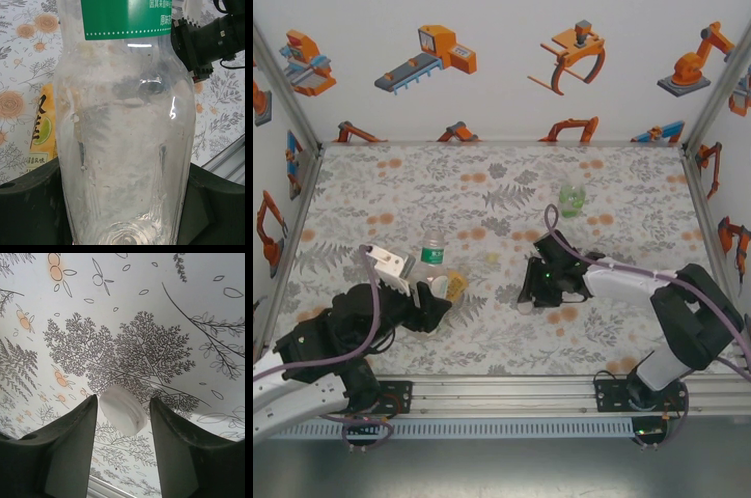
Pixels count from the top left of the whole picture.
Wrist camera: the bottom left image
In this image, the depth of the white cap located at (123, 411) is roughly 6 in.
